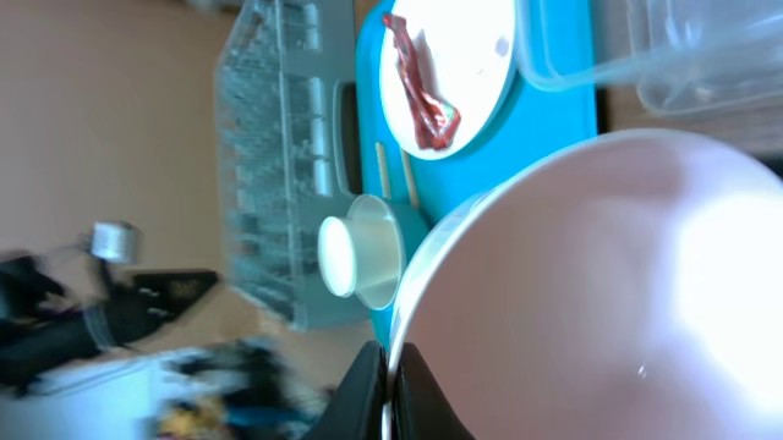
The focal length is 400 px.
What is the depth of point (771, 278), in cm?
10.9
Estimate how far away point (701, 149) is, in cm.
9.7
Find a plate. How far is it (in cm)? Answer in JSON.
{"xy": [460, 29], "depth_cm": 35.4}
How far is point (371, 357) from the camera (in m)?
0.082
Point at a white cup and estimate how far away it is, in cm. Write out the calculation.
Position in the image: (360, 249)
Opposite edges: (360, 219), (360, 289)
Size in the image = 289 - 219 = 70 px
Real size ≈ 6.6 cm
Depth = focal length * real size / size in the image = 400 * 6.6 / 70 = 37.7 cm
